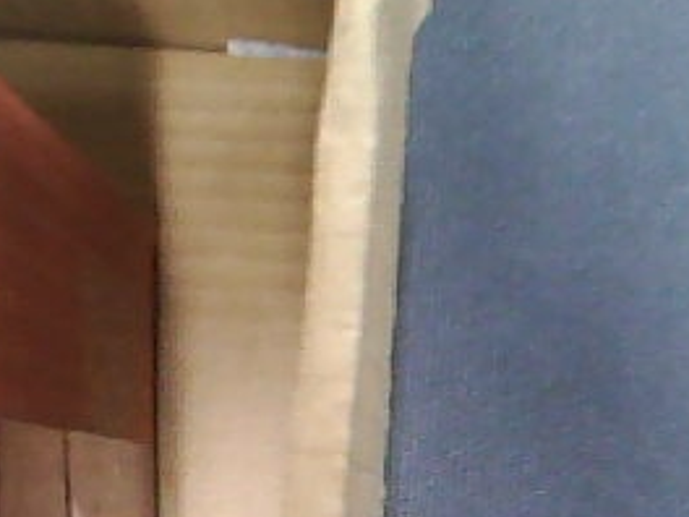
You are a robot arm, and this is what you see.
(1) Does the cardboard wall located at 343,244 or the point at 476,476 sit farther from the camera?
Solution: The point at 476,476 is further.
